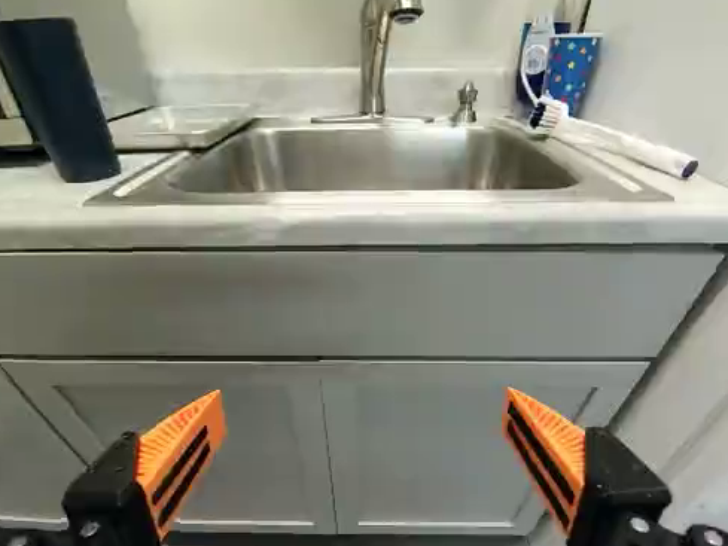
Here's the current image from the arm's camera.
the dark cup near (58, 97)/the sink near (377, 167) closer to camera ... the dark cup
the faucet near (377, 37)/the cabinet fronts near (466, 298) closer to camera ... the cabinet fronts
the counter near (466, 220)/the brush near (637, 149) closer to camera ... the counter
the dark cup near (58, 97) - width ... 85 mm
